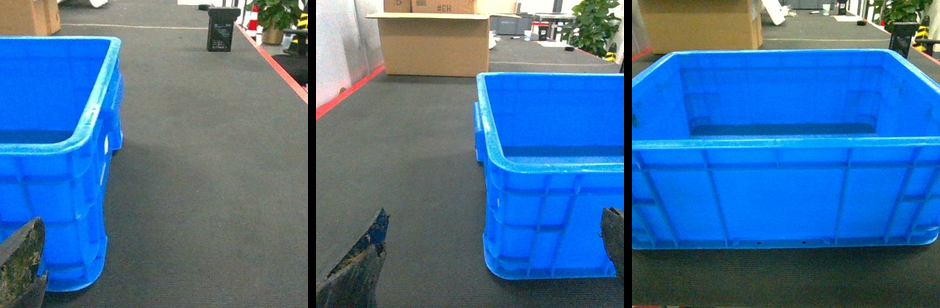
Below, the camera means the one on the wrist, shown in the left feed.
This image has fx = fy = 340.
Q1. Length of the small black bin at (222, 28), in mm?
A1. 139 mm.

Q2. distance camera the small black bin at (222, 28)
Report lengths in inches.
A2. 43 in.

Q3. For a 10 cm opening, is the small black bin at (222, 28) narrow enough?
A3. Yep.

